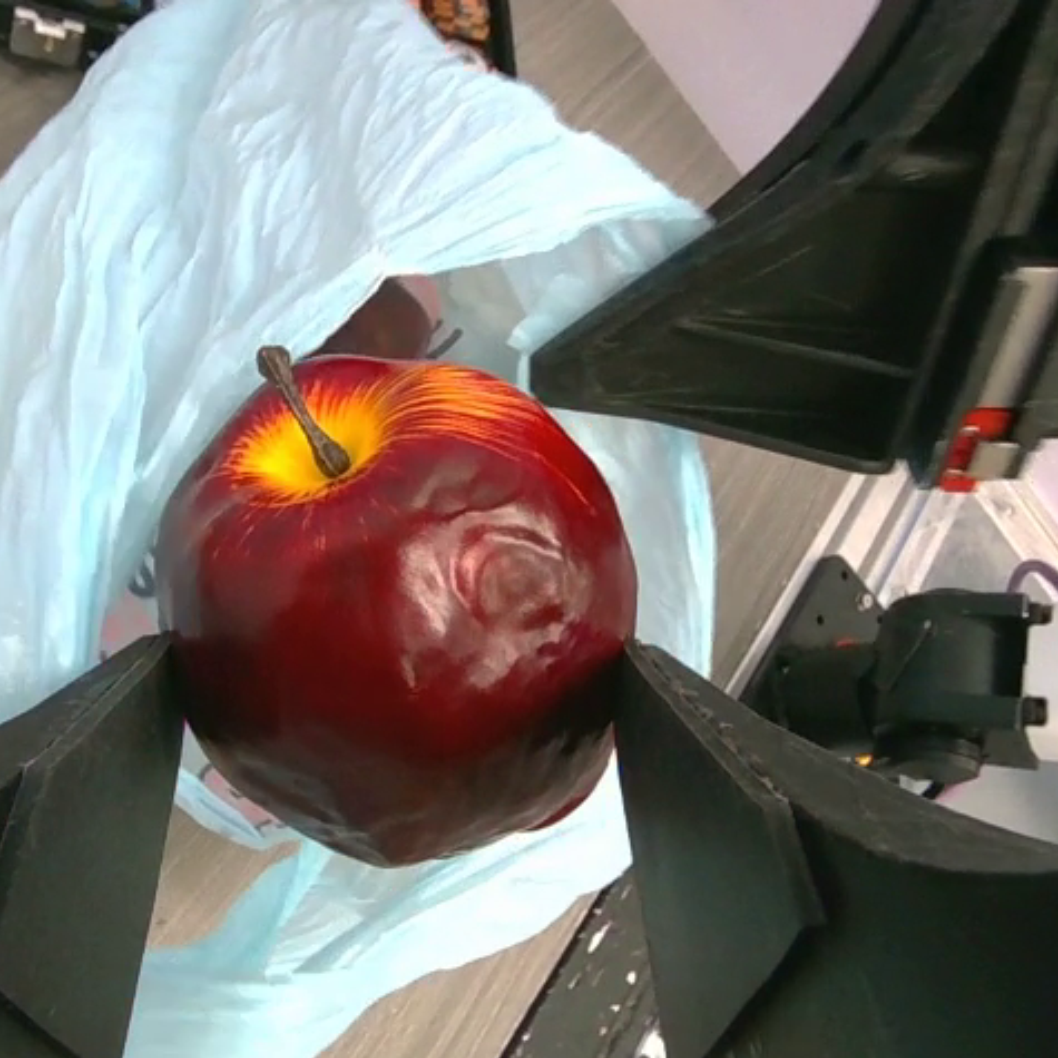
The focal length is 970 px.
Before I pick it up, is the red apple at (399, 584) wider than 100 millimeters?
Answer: No.
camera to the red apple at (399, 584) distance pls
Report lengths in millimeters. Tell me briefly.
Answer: 119 millimeters or so.
